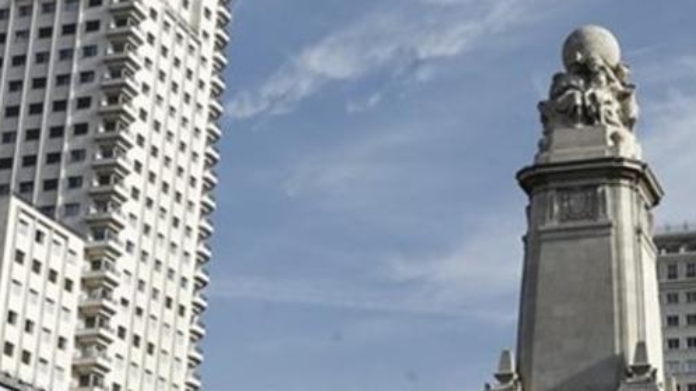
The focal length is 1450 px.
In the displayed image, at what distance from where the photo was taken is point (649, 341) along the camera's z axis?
34.6m

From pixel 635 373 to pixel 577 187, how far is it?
17.4 feet

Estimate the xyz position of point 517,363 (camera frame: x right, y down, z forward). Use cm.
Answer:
(417, 414, 3536)

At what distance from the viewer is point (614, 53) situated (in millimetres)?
38983

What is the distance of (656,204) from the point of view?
37.9m

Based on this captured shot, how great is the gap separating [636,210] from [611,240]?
144cm

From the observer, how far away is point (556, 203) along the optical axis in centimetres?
3641

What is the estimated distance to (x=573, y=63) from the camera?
38655 mm

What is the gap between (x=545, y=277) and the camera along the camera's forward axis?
35.6 meters

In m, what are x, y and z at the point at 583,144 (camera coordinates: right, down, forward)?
(6.02, -1.32, 36.86)

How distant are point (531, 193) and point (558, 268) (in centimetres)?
242

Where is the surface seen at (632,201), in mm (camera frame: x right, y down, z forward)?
(7160, 138, 36135)

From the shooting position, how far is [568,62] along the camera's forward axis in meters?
38.9

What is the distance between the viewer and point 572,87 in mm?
38031

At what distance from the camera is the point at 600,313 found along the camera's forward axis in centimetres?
3471
